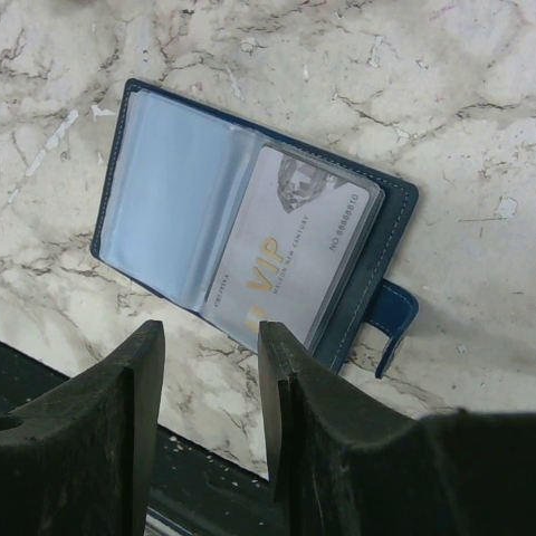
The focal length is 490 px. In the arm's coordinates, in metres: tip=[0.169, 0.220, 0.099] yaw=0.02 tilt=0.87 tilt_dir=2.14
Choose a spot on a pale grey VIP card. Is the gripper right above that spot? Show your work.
Pale grey VIP card: at (302, 222)
Going straight down, the gripper lands at: (306, 289)
Error right in the picture ≈ -0.002 m
Error up in the picture ≈ 0.029 m
Picture right, in the arm's axes = (cos(yaw), sin(yaw)) = (cos(0.02), sin(0.02)) = (1.000, 0.020)
Picture up, in the arm's axes = (-sin(yaw), cos(yaw)) = (-0.020, 1.000)
Move = error right × picture right + error up × picture up = -0.002 × (1.000, 0.020) + 0.029 × (-0.020, 1.000) = (-0.003, 0.029) m
Target = tip + move = (0.169, 0.220) + (-0.003, 0.029) = (0.166, 0.249) m
Length of the move = √((-0.003)² + 0.029²) = 0.029 m
Lined up (within 0.02 m)? 0.029 ≥ 0.02, so no
